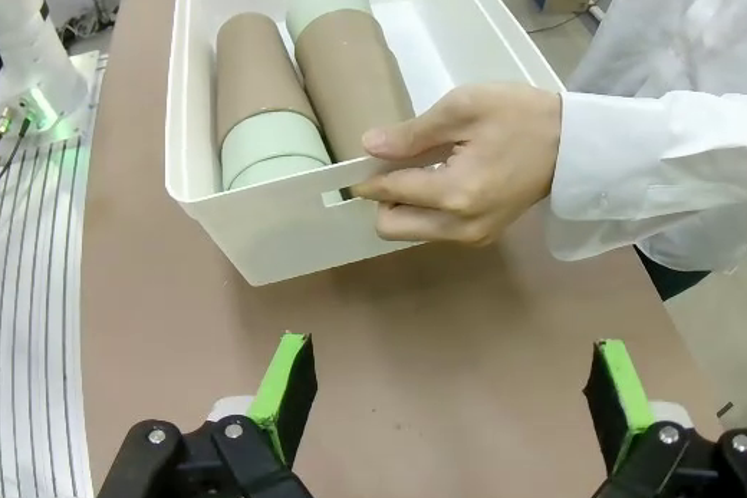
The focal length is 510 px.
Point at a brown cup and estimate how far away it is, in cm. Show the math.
Location: (352, 78)
Endpoints: (311, 98), (397, 63)
Apparent size = sqrt((397 - 311)^2 + (98 - 63)^2) = 93 px
Actual size: about 7.7 cm
Distance = focal length * actual size / apparent size = 510 * 7.7 / 93 = 42.2 cm
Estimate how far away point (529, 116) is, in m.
0.291
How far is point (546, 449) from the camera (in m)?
0.412
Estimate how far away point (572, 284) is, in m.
0.517
